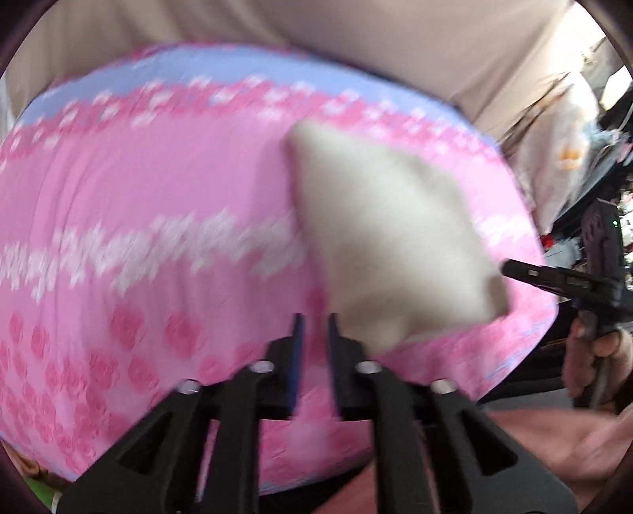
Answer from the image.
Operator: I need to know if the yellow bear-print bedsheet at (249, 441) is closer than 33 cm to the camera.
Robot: can't see any yellow bear-print bedsheet
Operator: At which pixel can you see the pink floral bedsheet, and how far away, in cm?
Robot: (150, 206), 21.4 cm
